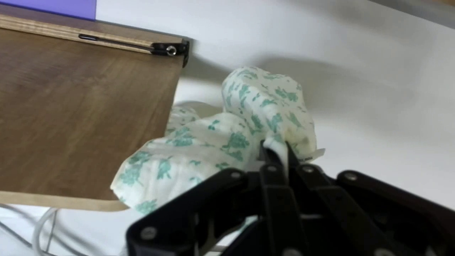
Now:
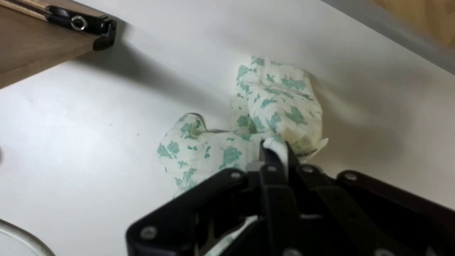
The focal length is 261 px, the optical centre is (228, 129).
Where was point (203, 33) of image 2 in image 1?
[249, 35]
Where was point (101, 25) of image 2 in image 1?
[184, 47]
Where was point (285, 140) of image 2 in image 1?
moved
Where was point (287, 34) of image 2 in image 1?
[313, 23]
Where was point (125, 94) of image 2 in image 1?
[201, 92]
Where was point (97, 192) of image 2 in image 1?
hidden
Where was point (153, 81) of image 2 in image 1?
[218, 79]
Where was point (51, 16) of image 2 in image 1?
[154, 50]
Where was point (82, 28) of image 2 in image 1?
[174, 53]
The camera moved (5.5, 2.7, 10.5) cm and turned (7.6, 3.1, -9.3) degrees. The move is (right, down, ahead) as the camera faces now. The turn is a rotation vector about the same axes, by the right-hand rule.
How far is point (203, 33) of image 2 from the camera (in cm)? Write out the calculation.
In image 1: (249, 35)
Lens distortion: small
With the camera's turn undone = (249, 35) rotated by (-7.6, -3.1, 9.3) degrees = (246, 76)
Parallax in x = 246 - 203 = 43 px
Pixels from centre = 246 - 228 = 18 px
Depth = (focal length * move right - pixels from centre * move ahead) / parallax = (261 * 5.5 - 18 * 10.5) / 43 = (1435.5 - 189) / 43 = 1246.5 / 43 = 29.0 cm
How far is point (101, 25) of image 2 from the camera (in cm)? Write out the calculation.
In image 1: (184, 47)
Lens distortion: small
With the camera's turn undone = (184, 47) rotated by (-7.6, -3.1, 9.3) degrees = (182, 76)
Parallax in x = 182 - 101 = 81 px
Pixels from centre = 182 - 228 = -46 px
Depth = (focal length * move right - pixels from centre * move ahead) / parallax = (261 * 5.5 - (-46) * 10.5) / 81 = (1435.5 - (-483)) / 81 = 1918.5 / 81 = 23.7 cm
